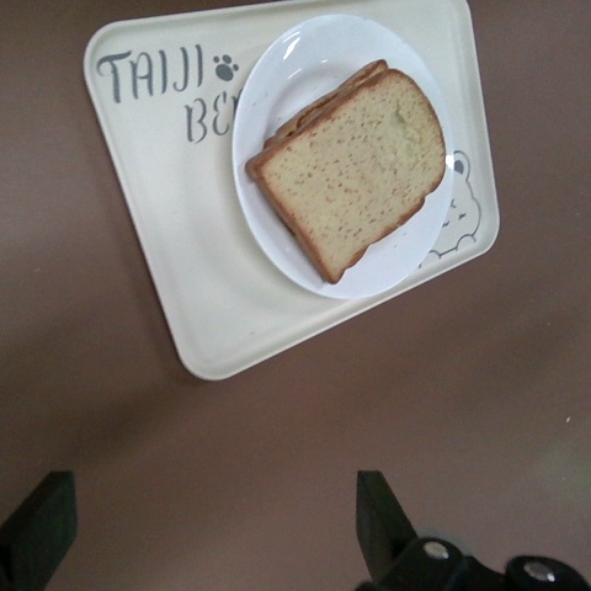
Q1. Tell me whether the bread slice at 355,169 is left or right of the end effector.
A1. Right

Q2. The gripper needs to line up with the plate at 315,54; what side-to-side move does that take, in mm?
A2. 63 millimetres to the right

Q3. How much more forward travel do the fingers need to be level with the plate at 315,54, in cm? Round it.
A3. Approximately 23 centimetres

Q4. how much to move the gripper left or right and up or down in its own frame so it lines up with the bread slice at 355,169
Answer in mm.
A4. 90 millimetres to the right, 143 millimetres up

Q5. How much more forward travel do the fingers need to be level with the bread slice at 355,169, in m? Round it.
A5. Approximately 0.20 metres

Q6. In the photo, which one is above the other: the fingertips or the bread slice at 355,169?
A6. The bread slice at 355,169

